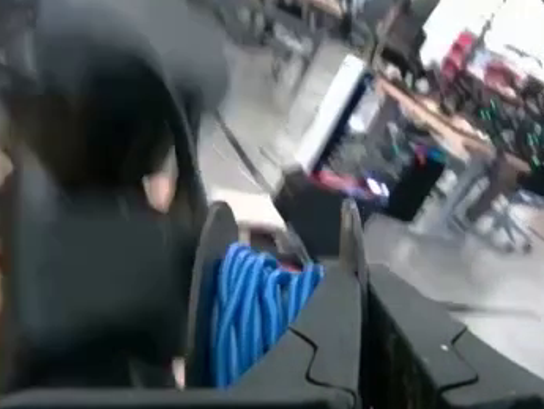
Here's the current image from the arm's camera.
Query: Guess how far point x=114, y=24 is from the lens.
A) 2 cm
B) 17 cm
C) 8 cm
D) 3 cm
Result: B
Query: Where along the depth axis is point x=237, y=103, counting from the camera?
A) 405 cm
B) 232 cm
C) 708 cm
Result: A
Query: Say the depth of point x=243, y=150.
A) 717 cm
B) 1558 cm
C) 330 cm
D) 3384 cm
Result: C
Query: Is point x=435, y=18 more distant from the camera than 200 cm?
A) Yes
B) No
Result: A
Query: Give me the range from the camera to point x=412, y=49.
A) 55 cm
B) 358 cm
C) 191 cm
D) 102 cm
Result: B
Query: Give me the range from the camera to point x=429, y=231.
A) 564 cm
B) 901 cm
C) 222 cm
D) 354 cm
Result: D
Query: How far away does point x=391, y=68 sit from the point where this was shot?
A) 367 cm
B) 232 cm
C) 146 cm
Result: A
